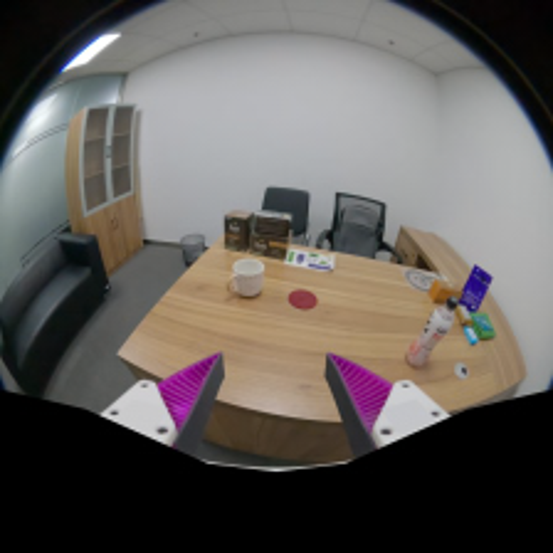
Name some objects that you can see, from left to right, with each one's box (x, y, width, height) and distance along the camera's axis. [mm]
- trash can: [180, 235, 25, 32], 1993 mm
- dark brown box: [225, 210, 27, 42], 816 mm
- white mug: [227, 259, 37, 37], 589 mm
- dark brown box: [249, 232, 42, 27], 831 mm
- dark brown box: [252, 210, 39, 27], 787 mm
- black office chair: [262, 188, 49, 56], 1682 mm
- red round coaster: [289, 289, 27, 20], 655 mm
- black office chair: [316, 193, 86, 71], 1437 mm
- wooden cabinet: [395, 227, 39, 45], 1410 mm
- pink bottle: [405, 296, 54, 72], 365 mm
- orange box: [430, 279, 32, 25], 650 mm

